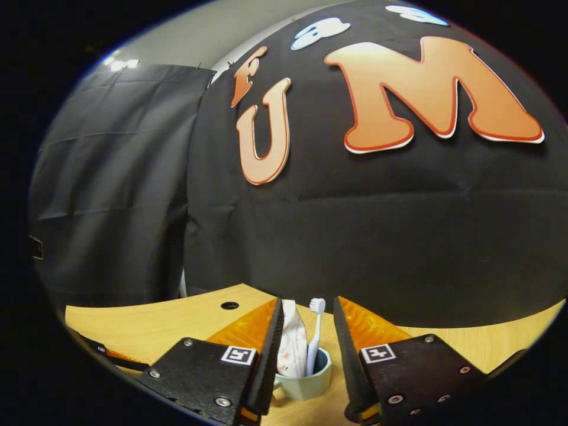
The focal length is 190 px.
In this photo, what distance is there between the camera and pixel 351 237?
309 mm

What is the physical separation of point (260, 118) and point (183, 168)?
0.454 meters

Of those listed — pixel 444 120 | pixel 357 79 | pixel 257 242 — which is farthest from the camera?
pixel 257 242

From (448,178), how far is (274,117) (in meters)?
0.413

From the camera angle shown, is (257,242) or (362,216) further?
(257,242)

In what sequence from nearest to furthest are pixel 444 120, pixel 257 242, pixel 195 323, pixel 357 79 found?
pixel 444 120
pixel 357 79
pixel 195 323
pixel 257 242

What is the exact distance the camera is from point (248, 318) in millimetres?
107

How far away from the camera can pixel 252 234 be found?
1.743ft

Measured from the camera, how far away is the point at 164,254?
0.667 metres

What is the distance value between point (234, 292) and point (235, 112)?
0.697 meters

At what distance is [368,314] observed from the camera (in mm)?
100

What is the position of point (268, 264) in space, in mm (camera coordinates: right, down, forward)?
(-42, 155, 485)

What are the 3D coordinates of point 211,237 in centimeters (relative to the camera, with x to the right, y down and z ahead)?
(-27.3, 10.1, 66.8)

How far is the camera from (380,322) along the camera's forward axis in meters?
0.087

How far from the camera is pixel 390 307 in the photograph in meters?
0.257

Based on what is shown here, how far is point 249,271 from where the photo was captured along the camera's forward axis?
0.566m

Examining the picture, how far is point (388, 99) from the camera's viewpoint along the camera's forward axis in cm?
21.6

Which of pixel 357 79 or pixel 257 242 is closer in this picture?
pixel 357 79

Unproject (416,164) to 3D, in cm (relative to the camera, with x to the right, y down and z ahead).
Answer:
(18.4, -8.0, 21.2)

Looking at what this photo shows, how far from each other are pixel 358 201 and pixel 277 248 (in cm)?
24.1

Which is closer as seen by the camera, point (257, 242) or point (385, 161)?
point (385, 161)

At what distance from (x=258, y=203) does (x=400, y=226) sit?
0.355 m

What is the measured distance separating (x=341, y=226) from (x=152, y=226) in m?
0.711
